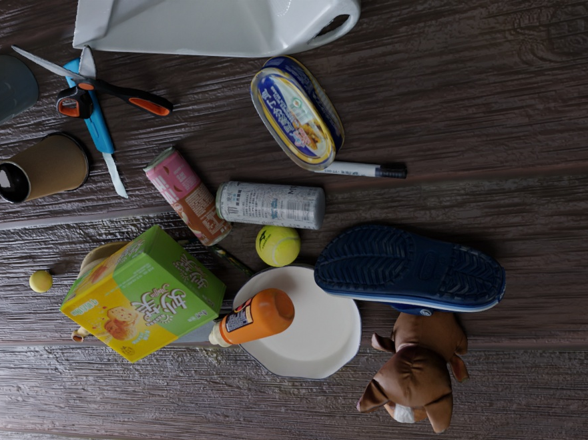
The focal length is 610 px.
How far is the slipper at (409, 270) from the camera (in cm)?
83.4
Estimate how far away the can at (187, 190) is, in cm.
89.1
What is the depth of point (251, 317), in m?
0.880
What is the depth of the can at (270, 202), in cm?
85.4
